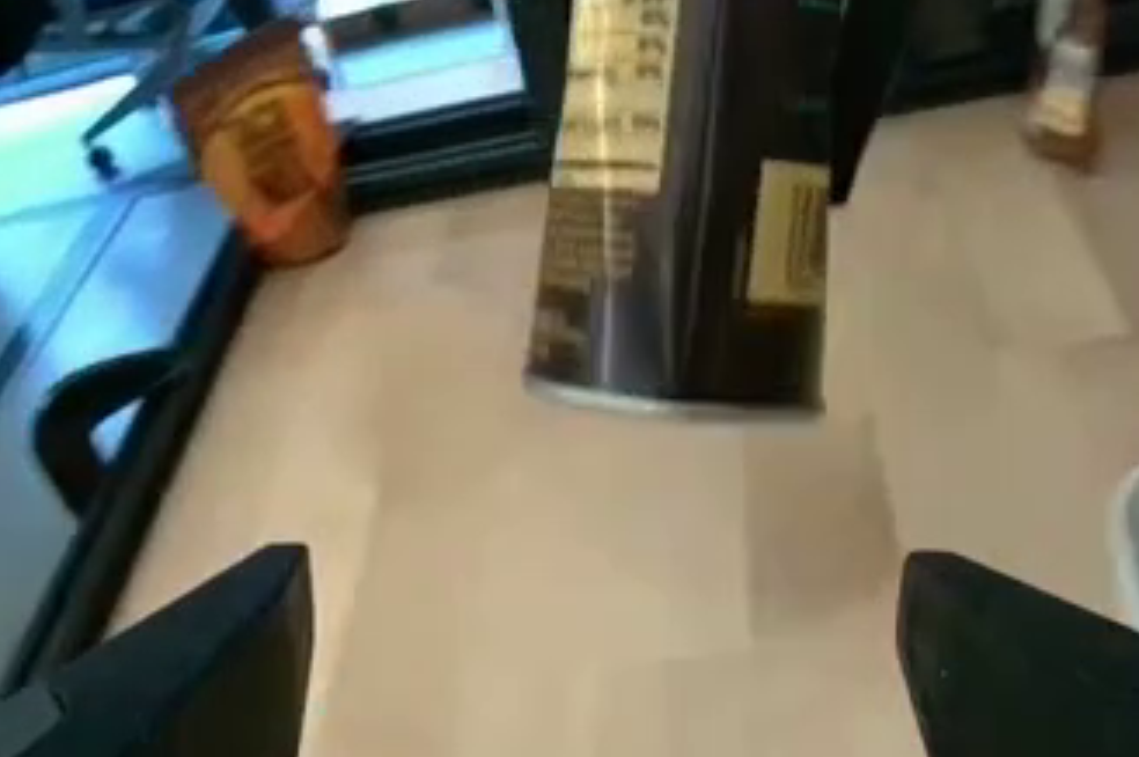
<question>How much jaw opening does the orange packet require? Answer in centimetres.</question>
<answer>approximately 7.1 cm</answer>
<question>how long is the thing, the orange packet
Answer in centimetres.</question>
<answer>approximately 11.1 cm</answer>
<question>What's the camera depth reading for the orange packet? Answer in centimetres.</question>
<answer>approximately 56.1 cm</answer>
